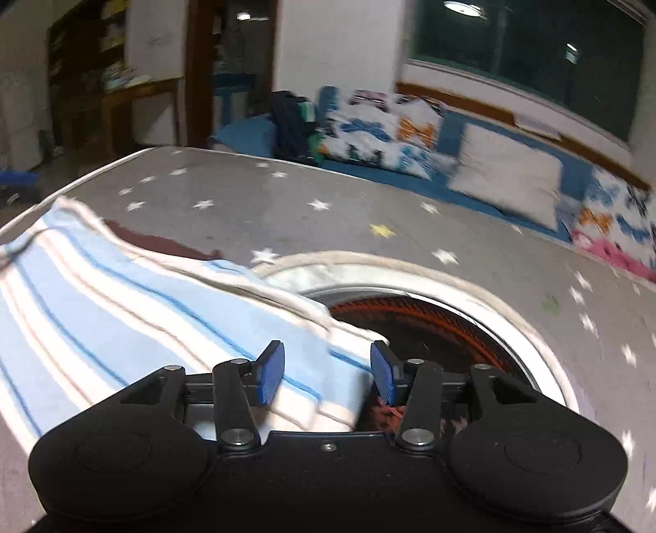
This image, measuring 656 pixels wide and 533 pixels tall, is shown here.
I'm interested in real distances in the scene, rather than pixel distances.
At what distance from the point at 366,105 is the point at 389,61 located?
0.607 metres

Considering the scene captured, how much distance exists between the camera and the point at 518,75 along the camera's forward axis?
1623 mm

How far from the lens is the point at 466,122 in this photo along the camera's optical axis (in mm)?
1182

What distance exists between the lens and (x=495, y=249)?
295 millimetres

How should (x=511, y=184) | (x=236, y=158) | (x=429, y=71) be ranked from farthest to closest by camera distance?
1. (x=429, y=71)
2. (x=511, y=184)
3. (x=236, y=158)

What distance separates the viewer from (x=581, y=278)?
0.265 m

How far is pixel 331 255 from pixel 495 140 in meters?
1.301

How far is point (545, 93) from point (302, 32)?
185.3 centimetres

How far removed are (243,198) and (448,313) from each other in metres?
0.261

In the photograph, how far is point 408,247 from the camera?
283 millimetres

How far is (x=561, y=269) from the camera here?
10.85 inches

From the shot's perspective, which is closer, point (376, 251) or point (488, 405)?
point (488, 405)

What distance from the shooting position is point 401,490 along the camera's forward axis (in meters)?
0.043

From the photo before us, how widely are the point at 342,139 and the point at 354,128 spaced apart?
7.5cm

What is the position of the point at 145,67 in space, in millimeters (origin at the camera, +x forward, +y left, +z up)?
(1982, 1704, 1913)

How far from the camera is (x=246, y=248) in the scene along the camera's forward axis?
264 mm

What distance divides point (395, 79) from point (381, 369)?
1.935m

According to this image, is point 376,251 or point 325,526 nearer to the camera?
point 325,526

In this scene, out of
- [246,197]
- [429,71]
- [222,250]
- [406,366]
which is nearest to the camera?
[406,366]

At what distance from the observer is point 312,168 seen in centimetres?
44.1

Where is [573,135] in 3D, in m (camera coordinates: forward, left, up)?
(1.458, -1.709, 0.959)

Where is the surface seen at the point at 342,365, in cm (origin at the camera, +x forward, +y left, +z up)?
(14.6, -0.7, -4.6)

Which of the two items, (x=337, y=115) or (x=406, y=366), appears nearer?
(x=406, y=366)
